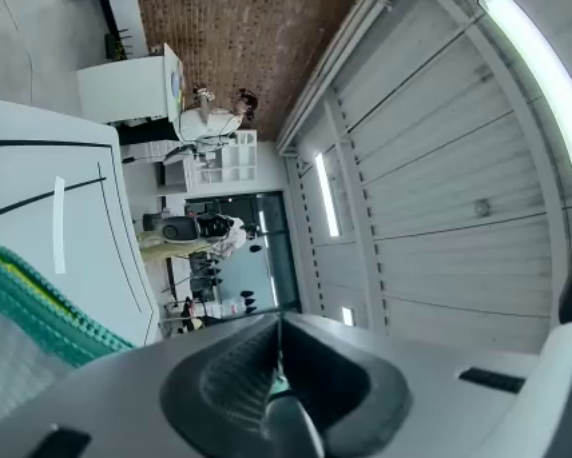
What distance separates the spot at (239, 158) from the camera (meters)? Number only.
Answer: 3.47
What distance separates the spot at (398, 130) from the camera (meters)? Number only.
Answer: 1.84
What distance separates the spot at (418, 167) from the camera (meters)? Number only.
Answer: 1.73
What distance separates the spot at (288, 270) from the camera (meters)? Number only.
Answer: 4.35
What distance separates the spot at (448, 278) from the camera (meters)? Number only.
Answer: 1.58
